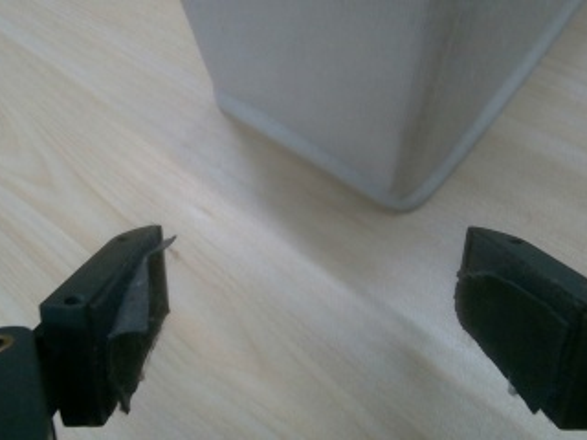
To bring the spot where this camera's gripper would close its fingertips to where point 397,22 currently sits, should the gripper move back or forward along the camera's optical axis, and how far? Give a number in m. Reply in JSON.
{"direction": "back", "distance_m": 0.018}

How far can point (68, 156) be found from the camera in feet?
0.62

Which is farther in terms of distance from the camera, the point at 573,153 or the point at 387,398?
the point at 573,153

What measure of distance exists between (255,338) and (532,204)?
4.42 inches

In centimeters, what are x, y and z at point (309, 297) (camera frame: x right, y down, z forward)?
(0.5, 2.8, 14.4)

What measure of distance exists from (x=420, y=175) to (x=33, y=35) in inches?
9.42

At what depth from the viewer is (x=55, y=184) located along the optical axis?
182mm

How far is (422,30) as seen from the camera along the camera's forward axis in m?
0.10

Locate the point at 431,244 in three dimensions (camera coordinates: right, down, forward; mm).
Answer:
(50, 9, 147)

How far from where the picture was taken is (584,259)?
5.54 inches

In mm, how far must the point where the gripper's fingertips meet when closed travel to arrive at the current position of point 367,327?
44

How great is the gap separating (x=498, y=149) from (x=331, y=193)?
0.07m

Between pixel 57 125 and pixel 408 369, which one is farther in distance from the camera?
pixel 57 125

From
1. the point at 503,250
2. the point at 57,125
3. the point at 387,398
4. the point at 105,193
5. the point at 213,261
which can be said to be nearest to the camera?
the point at 503,250

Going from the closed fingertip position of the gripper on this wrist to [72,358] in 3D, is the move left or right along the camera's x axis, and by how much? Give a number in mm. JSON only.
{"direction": "left", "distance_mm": 39}

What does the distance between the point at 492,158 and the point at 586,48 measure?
72 mm

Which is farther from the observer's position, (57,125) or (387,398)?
(57,125)

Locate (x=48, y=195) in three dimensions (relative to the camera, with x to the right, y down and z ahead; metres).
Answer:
(-0.114, -0.011, 0.179)

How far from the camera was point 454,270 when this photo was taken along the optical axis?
143mm

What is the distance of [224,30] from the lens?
0.468ft

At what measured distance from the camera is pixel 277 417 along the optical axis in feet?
0.42

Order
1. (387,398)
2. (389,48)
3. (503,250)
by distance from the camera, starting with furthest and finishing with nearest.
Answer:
(387,398)
(389,48)
(503,250)

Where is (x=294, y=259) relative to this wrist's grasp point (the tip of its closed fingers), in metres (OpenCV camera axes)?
(-0.003, 0.008, 0.039)

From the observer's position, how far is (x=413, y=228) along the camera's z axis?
0.15 m

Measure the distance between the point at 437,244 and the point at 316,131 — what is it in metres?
0.06

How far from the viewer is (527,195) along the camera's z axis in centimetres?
15.2

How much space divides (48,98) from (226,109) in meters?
0.10
